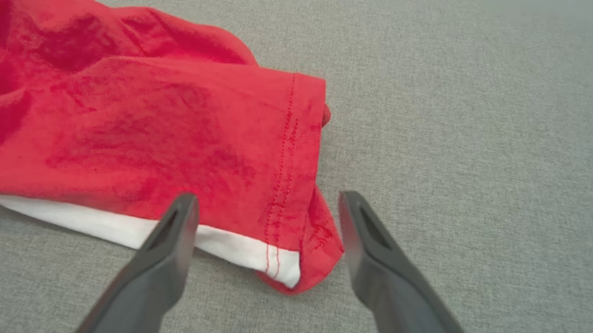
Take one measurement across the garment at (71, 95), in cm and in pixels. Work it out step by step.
Physical size: about 12.6 cm
Opposite edges: (30, 216), (103, 4)
Size in pixels = sqrt((103 - 30)^2 + (216 - 4)^2) = 224 px
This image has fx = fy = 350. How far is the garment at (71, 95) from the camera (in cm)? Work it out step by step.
Distance from the camera = focal length * physical size / size in pixels = 350 * 12.6 / 224 = 19.7 cm
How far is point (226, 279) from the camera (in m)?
0.182
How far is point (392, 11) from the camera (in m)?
0.340
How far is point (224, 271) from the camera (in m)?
0.184
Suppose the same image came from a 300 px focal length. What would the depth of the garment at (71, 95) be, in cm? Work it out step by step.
Distance from the camera = focal length * physical size / size in pixels = 300 * 12.6 / 224 = 16.9 cm
